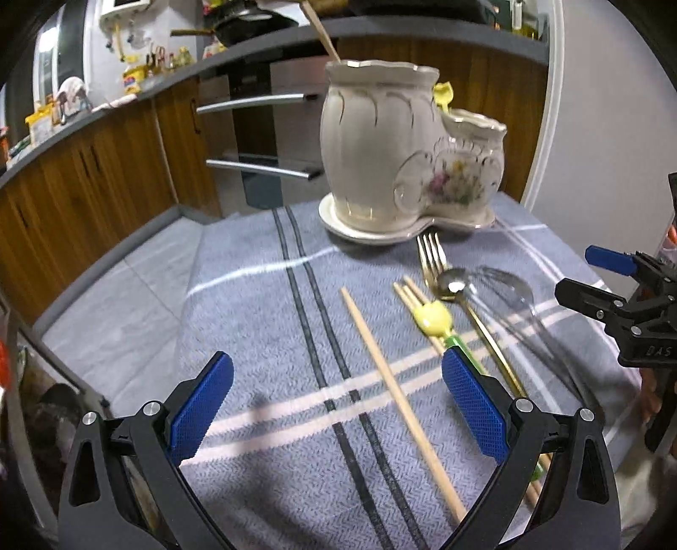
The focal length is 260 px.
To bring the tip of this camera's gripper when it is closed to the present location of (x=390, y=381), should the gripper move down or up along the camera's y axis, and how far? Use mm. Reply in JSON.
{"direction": "down", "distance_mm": 23}

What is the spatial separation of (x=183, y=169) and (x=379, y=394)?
131.5cm

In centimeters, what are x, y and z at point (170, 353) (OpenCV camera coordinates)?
(-54.7, 23.9, 69.4)

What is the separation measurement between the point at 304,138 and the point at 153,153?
3.205ft

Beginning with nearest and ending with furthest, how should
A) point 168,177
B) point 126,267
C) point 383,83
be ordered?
point 383,83 → point 126,267 → point 168,177

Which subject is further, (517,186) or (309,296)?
(517,186)

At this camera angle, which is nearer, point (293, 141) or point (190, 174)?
point (293, 141)

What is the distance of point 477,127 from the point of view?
160mm

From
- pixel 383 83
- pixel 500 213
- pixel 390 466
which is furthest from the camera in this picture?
pixel 500 213

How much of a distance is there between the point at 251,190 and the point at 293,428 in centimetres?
88.0

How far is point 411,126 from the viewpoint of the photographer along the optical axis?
0.144m

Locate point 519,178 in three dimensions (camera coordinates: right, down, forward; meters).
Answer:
(0.352, -0.196, 0.391)

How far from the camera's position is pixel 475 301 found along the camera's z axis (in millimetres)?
182

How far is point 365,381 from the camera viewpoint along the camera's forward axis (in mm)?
140

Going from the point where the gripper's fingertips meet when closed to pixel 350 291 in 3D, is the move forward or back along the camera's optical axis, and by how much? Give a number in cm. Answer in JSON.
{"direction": "forward", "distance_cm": 6.1}

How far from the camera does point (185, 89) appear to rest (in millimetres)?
680

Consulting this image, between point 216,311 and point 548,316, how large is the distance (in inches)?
10.49

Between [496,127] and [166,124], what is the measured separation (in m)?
1.327

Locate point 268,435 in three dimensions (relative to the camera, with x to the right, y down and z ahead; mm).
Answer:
(-36, 81, 114)

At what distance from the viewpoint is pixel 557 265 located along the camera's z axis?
0.702 feet

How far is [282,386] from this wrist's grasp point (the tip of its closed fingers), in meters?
0.041

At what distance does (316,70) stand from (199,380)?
64.7cm

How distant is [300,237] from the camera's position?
23.5cm

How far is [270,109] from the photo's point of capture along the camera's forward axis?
0.594 metres

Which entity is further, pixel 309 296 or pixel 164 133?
pixel 164 133

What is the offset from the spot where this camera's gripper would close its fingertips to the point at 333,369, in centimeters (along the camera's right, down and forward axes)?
(-0.3, 1.8, 1.5)

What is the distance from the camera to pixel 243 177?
828mm
